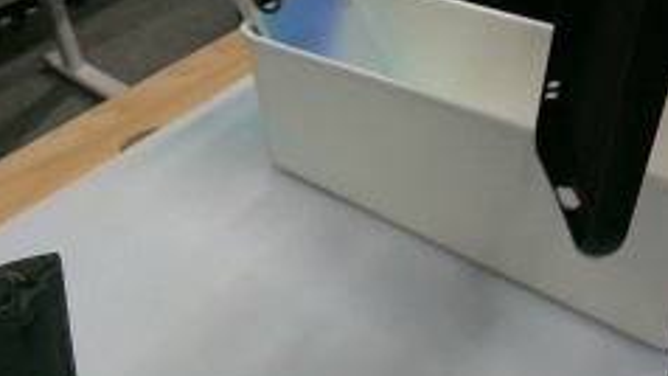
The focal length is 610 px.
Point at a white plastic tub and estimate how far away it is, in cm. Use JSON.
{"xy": [450, 161], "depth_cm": 28.9}
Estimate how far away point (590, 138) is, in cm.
17.1
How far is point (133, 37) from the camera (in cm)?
192.5
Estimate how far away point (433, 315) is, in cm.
30.5
